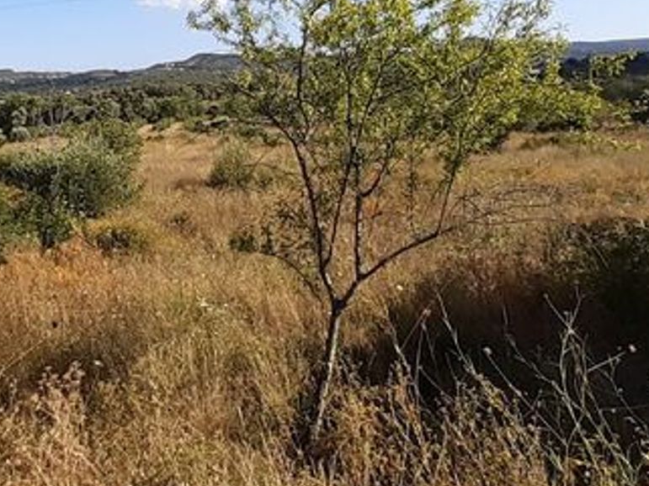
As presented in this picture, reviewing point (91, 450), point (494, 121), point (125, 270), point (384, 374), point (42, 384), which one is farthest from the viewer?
point (125, 270)

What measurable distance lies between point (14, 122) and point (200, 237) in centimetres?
3664

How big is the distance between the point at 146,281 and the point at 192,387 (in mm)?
3291

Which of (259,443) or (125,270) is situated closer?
(259,443)

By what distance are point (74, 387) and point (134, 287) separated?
3.42 m

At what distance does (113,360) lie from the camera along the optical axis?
5445 millimetres

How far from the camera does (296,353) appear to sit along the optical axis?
6150 millimetres

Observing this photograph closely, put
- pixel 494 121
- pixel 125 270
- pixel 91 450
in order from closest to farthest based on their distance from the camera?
pixel 91 450 → pixel 494 121 → pixel 125 270

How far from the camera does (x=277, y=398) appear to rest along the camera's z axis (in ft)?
16.6

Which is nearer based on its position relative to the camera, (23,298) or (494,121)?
(494,121)

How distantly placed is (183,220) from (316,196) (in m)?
7.98

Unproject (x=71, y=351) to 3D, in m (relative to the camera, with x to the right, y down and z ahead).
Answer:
(-2.19, 0.95, 5.65)

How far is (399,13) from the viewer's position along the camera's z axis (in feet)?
15.3

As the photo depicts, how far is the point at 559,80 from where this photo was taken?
5105 mm

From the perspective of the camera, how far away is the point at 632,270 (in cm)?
792

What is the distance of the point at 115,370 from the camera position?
17.0 feet

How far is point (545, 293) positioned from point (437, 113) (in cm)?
366

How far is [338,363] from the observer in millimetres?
6234

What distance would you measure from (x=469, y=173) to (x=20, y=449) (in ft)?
14.7

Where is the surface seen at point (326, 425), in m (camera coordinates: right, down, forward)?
(-0.05, 1.27, 5.08)

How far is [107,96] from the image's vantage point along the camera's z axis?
157 feet

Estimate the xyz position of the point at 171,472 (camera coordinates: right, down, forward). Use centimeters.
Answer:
(-73, 105, 316)

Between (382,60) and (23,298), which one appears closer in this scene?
(382,60)
